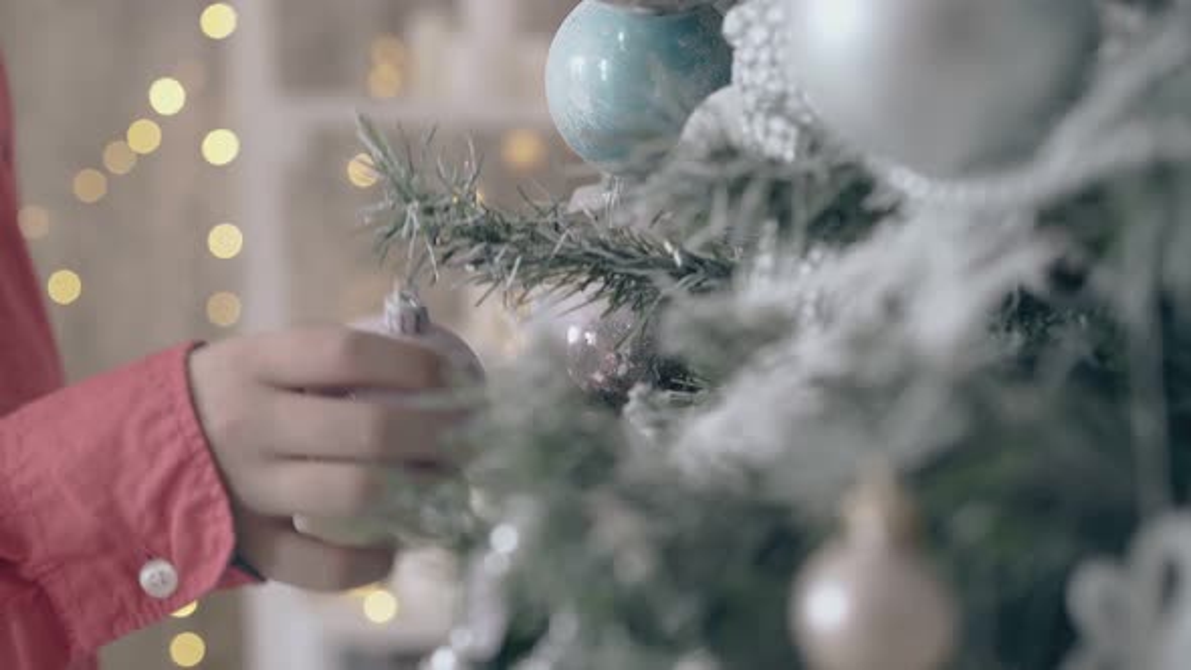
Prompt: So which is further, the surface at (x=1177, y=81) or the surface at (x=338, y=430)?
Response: The surface at (x=338, y=430)

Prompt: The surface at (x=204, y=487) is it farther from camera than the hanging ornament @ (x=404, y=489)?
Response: Yes

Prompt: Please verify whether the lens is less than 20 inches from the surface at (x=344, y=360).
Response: No

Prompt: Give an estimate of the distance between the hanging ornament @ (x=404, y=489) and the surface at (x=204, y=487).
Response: About 5.9 inches

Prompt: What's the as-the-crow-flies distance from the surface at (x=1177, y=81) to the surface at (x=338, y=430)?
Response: About 11.7 inches

